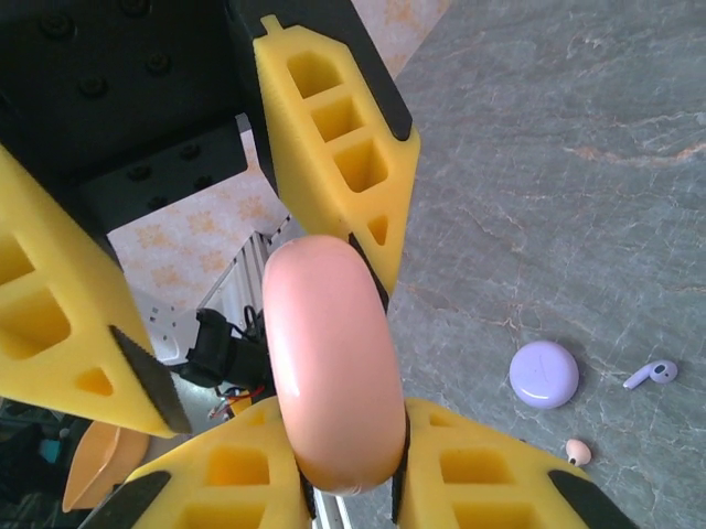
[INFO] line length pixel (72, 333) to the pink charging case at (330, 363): 4.5 cm
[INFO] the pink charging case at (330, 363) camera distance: 6.4 cm
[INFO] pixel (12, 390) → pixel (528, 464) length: 8.1 cm
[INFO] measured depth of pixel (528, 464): 6.5 cm
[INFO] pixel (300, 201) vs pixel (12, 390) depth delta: 4.2 cm
